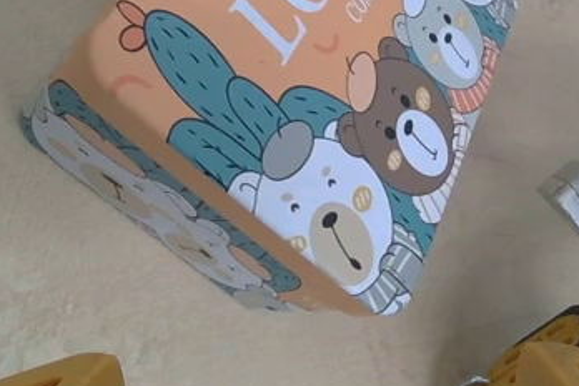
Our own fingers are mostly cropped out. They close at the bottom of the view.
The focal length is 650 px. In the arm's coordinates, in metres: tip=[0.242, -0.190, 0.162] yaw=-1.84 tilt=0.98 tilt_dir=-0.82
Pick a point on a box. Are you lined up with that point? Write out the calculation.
Box: at (273, 100)
Where the gripper would land if it went straight down: (21, 363)
Gap right in the image ≈ 0.040 m
Gap up in the image ≈ 0.075 m
Image right, in the arm's axes = (cos(yaw), sin(yaw)) = (cos(-1.84), sin(-1.84)) = (-0.266, -0.964)
Image up, in the arm's axes = (-sin(yaw), cos(yaw)) = (0.964, -0.266)
Move = gap right × image right + gap up × image up = 0.040 × (-0.266, -0.964) + 0.075 × (0.964, -0.266) = (0.062, -0.059) m
Target = tip + move = (0.242, -0.190) + (0.062, -0.059) = (0.304, -0.249) m
Length of the move = √(0.062² + (-0.059)²) = 0.086 m
Lined up (within 0.02 m)? 0.086 ≥ 0.02, so no
